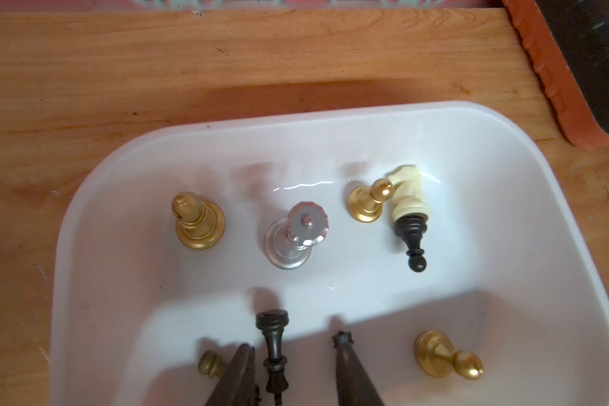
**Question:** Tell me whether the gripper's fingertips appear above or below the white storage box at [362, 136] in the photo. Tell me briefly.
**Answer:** The gripper's fingertips appear below the white storage box at [362, 136] in the photo.

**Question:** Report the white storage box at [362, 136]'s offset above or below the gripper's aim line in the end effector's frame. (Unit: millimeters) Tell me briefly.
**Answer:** It's 50 millimeters up.

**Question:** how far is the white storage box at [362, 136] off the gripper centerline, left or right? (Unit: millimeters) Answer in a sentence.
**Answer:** Centering the tool tip on the white storage box at [362, 136] calls for a sideways translation of 39 millimeters right.

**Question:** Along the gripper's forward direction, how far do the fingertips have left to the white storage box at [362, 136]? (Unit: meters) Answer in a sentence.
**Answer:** The forward offset of the white storage box at [362, 136] from the gripper's fingertips along the gripper's axis is 0.093 meters.

